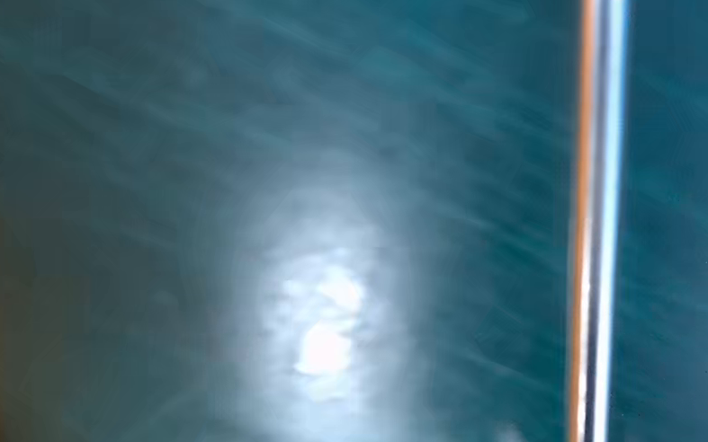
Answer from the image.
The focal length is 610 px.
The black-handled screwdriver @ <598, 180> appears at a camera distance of 61 mm.
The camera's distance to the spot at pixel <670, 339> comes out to 68 mm.
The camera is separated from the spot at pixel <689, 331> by 67 mm.
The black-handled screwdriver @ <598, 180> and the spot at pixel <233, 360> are 50 mm apart.
